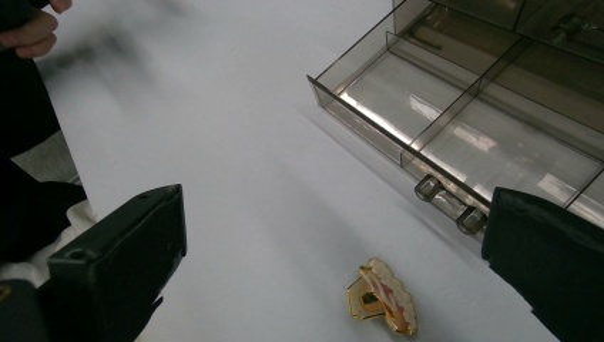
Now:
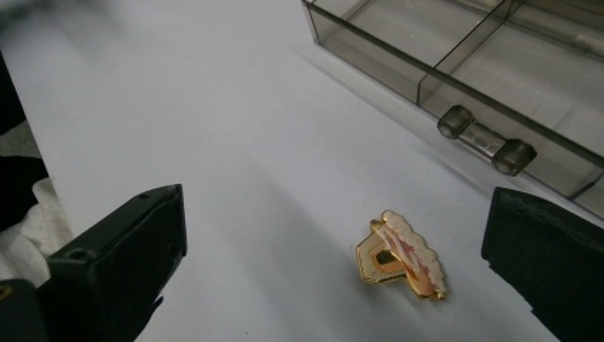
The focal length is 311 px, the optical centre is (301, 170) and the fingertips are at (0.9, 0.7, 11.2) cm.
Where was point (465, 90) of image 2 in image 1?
[433, 166]
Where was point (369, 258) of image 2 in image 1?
[357, 299]
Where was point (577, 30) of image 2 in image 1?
[532, 108]
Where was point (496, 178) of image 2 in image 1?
[460, 235]
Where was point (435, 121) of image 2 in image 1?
[414, 183]
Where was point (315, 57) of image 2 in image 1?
[319, 119]
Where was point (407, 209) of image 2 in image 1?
[390, 257]
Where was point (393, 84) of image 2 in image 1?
[383, 148]
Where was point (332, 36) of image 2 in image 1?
[332, 105]
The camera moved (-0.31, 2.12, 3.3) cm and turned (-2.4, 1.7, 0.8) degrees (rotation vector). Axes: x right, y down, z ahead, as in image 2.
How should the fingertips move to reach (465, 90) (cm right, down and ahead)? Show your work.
In image 1: (433, 166)
Lens distortion: small
Without the rotation = (433, 166) rotated by (2.4, -1.7, -0.8) degrees = (422, 151)
Parallax in y = 151 - 90 = 61 px
Pixels from centre = 151 - 170 = -19 px
Depth = (focal length · move down - pixels from centre · move ahead) / parallax = (311 · 2.12 - (-19) · 3.3) / 61 = (659.32 - (-62.7)) / 61 = 722.02 / 61 = 11.8 cm
Right of the camera = (x - centre x) · depth / focal length = (465 - 301) · 11.8 / 311 = 6.2 cm
Down from the camera = (y - centre y) · depth / focal length = (90 - 170) · 11.8 / 311 = -3.0 cm
Offset = (right, down, depth) - fingertips = (6.2, -3.0, 11.8) - (0.9, 0.7, 11.2) = (5.3, -3.7, 0.6) cm
Would the fingertips close on that exact spot? no
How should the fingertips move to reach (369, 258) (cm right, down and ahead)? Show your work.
In image 1: (357, 299)
Lens distortion: small
Without the rotation = (357, 299) rotated by (2.4, -1.7, -0.8) degrees = (348, 283)
Parallax in y = 283 - 258 = 25 px
Pixels from centre = 283 - 170 = 113 px
Depth = (focal length · move down - pixels from centre · move ahead) / parallax = (311 · 2.12 - 113 · 3.3) / 25 = (659.32 - 372.9) / 25 = 286.42 / 25 = 11.5 cm
Right of the camera = (x - centre x) · depth / focal length = (369 - 301) · 11.5 / 311 = 2.5 cm
Down from the camera = (y - centre y) · depth / focal length = (258 - 170) · 11.5 / 311 = 3.3 cm
Offset = (right, down, depth) - fingertips = (2.5, 3.3, 11.5) - (0.9, 0.7, 11.2) = (1.6, 2.6, 0.3) cm
Would the fingertips close on that exact spot? no
